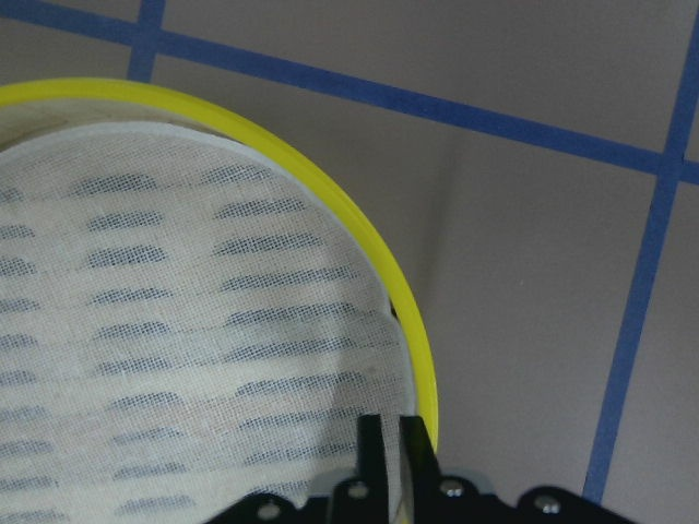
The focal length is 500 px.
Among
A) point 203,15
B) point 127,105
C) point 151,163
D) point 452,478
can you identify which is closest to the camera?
point 452,478

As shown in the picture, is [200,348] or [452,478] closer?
[452,478]

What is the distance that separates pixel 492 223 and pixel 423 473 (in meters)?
0.124

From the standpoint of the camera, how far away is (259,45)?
208 mm

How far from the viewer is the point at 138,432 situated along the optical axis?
0.628 ft

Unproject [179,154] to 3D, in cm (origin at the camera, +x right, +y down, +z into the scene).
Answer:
(-6.3, -3.7, 18.0)

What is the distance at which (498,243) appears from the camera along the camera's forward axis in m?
0.218

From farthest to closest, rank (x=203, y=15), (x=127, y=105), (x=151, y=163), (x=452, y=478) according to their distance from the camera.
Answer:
(x=203, y=15), (x=151, y=163), (x=127, y=105), (x=452, y=478)

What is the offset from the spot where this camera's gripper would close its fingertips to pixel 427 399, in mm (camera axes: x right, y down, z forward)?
(12, -16, 0)

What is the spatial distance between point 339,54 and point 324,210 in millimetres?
73

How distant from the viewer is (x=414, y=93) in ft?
0.697

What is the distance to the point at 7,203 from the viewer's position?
17.9 cm

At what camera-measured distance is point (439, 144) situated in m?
0.214

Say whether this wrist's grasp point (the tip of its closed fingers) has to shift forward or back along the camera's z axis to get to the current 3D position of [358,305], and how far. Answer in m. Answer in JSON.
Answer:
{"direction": "forward", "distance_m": 0.030}

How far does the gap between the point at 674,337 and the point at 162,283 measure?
0.220 metres

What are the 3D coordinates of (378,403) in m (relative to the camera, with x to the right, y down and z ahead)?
(0.008, 0.054, 0.186)

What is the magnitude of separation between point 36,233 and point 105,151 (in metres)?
0.039

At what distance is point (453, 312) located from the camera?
219mm

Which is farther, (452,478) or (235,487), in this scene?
(235,487)

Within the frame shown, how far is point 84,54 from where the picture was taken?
20.5 cm

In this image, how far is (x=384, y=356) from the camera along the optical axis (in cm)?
18.9

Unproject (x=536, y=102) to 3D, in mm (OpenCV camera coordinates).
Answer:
(77, -67, 216)

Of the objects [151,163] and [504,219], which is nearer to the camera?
[151,163]

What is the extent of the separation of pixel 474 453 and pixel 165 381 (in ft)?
0.441

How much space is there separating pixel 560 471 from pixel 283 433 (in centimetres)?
12.6

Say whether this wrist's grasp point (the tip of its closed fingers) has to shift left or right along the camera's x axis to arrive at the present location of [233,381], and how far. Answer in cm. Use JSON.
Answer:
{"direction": "left", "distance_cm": 5.8}

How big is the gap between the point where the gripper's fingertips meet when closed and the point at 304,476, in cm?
5.4
